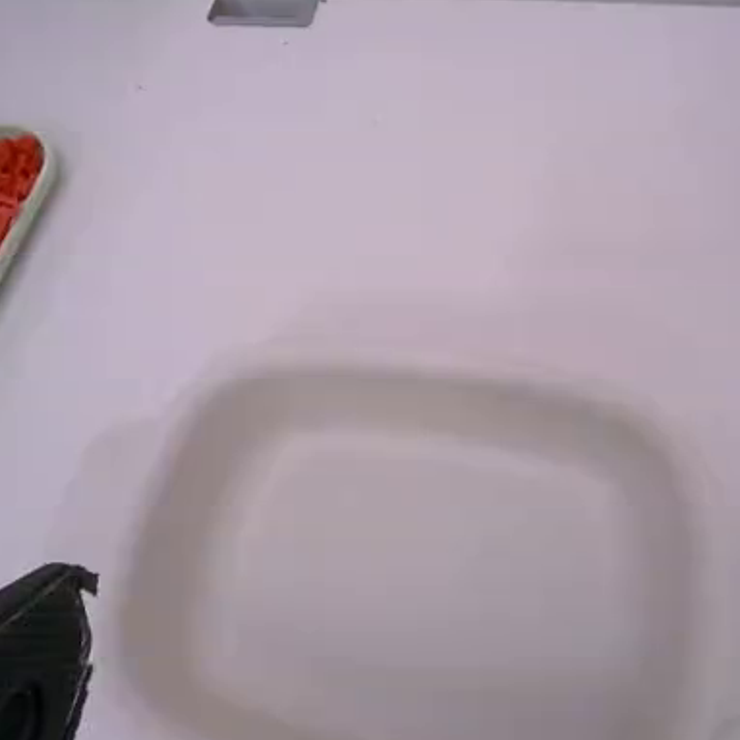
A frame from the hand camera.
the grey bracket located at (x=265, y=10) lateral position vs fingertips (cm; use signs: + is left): 11.6
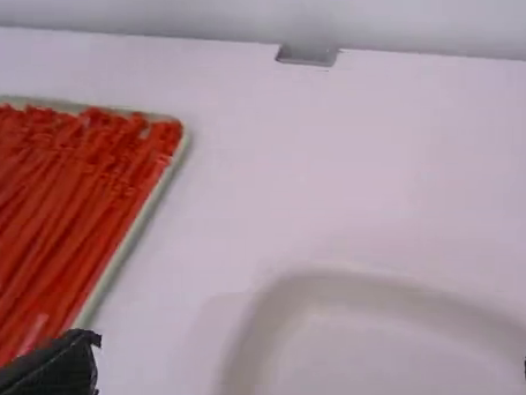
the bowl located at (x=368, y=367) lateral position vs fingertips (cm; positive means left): -3.4
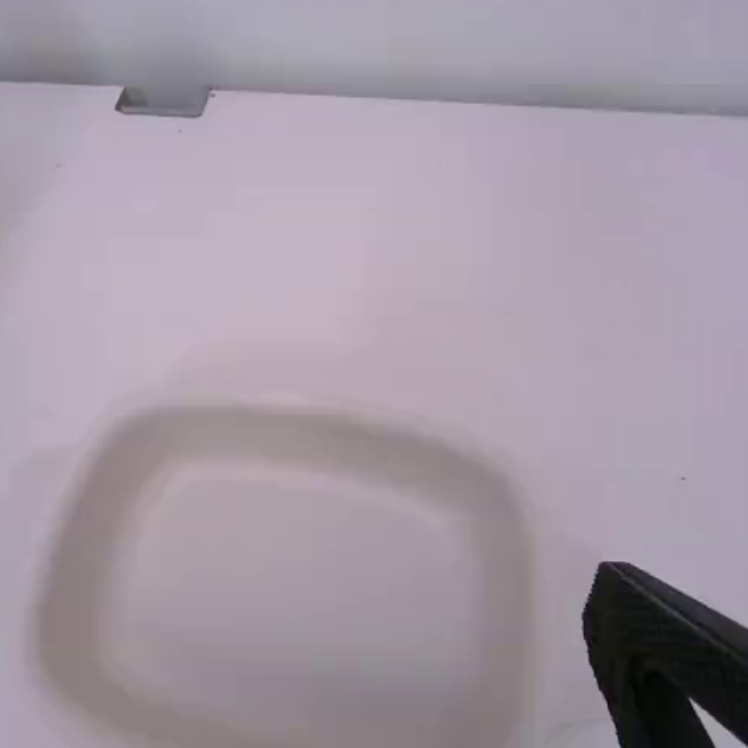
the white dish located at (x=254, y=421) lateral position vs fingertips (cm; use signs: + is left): 1.6
